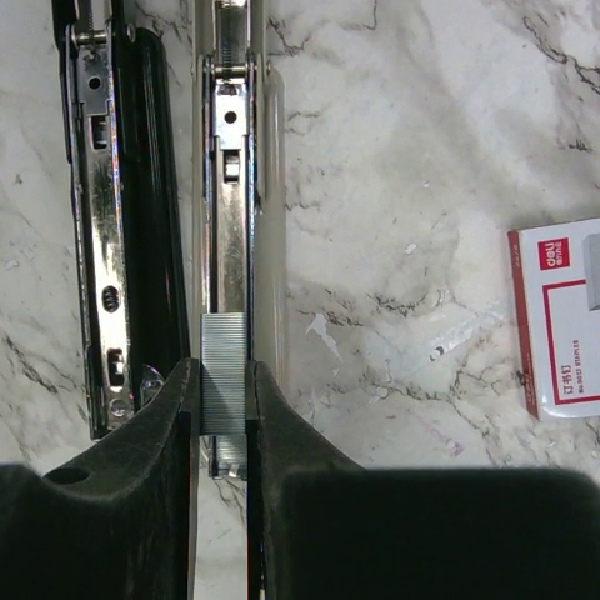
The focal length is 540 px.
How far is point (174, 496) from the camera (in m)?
0.08
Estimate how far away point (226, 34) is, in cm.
17.5
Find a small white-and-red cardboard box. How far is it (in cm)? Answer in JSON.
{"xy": [578, 259], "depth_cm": 18.3}
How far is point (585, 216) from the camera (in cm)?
19.1
